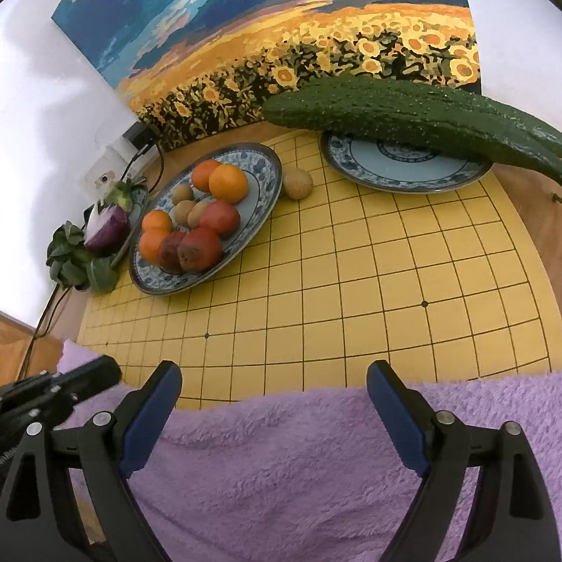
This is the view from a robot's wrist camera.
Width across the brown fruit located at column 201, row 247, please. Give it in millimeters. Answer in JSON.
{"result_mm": 32}
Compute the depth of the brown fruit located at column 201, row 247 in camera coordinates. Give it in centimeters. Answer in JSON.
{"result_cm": 17.3}
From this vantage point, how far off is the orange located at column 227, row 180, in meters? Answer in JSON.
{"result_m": 0.203}
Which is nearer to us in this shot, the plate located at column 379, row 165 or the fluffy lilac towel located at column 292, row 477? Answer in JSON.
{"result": "fluffy lilac towel"}
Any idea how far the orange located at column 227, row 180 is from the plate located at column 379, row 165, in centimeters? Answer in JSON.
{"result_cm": 12.2}
